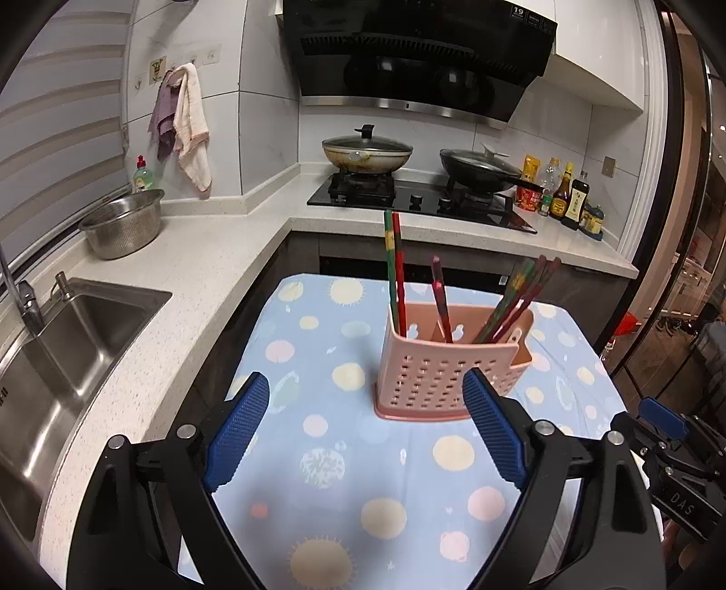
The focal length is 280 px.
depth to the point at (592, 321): 87.8 cm
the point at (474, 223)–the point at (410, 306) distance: 60.8 cm
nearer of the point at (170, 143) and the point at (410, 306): the point at (410, 306)
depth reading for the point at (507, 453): 6.6 cm
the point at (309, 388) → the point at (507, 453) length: 32.4 cm
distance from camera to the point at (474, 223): 78.6 cm
